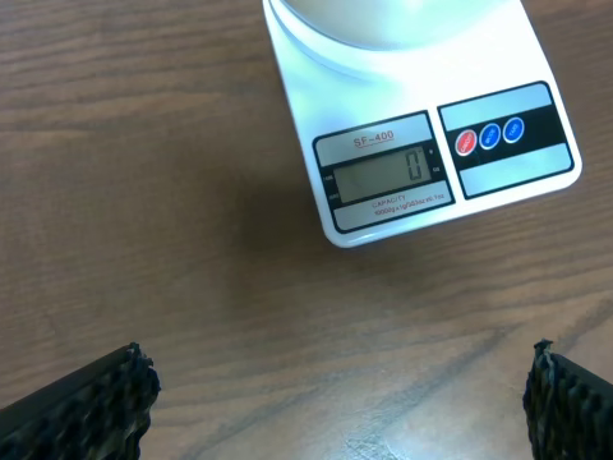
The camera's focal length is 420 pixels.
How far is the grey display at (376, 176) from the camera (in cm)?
23.0
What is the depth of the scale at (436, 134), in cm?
24.3
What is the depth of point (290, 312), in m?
0.227
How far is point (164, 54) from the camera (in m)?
0.261
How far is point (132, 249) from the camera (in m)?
0.233
